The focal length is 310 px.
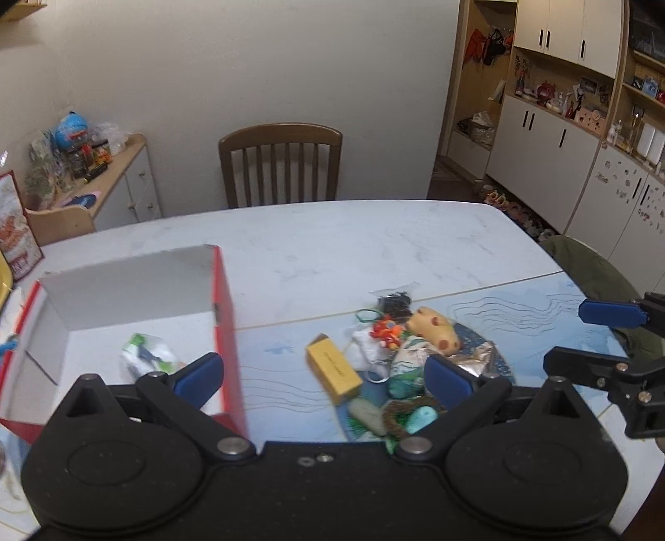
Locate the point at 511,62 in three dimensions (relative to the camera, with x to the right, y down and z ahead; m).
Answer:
(1.503, -1.802, 1.697)

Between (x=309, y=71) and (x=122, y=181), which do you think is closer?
(x=122, y=181)

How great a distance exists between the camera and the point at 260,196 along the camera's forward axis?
3.797 ft

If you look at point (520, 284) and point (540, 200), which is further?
point (540, 200)

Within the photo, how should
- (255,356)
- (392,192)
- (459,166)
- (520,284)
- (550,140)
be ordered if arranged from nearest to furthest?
(255,356)
(520,284)
(392,192)
(550,140)
(459,166)

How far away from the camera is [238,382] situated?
31.7 cm

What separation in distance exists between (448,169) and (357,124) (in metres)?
2.024

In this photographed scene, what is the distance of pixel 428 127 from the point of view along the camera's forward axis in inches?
48.40

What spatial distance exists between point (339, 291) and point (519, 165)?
2374mm

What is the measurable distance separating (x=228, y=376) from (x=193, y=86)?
3.558 feet

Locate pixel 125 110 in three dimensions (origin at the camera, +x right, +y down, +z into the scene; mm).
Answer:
(-743, -641, 836)

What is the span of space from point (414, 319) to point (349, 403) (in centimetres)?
12.8

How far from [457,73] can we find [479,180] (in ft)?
3.676

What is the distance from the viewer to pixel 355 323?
0.410 metres

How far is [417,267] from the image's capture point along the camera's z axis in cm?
50.0

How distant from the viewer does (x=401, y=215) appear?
0.619 meters

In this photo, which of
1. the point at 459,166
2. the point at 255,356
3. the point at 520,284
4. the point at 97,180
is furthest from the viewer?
the point at 459,166

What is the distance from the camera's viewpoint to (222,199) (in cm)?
122.6

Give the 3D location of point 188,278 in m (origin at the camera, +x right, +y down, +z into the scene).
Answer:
(-0.171, -0.007, 0.360)

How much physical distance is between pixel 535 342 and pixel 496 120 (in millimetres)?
2699

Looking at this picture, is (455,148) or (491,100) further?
(455,148)

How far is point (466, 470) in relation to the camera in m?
0.047

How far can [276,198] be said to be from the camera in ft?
3.889
